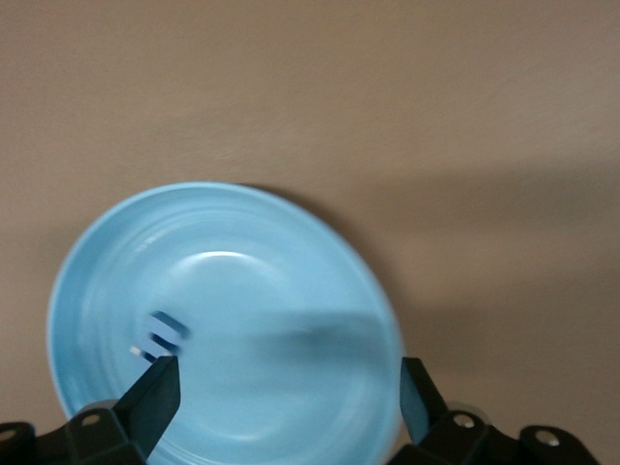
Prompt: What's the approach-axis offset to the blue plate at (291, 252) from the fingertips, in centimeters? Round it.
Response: Estimated 4 cm.

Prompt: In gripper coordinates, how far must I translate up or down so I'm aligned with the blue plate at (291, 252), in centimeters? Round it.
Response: It's 5 cm up in the gripper's frame.

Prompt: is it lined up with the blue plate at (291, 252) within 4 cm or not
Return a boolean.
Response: False

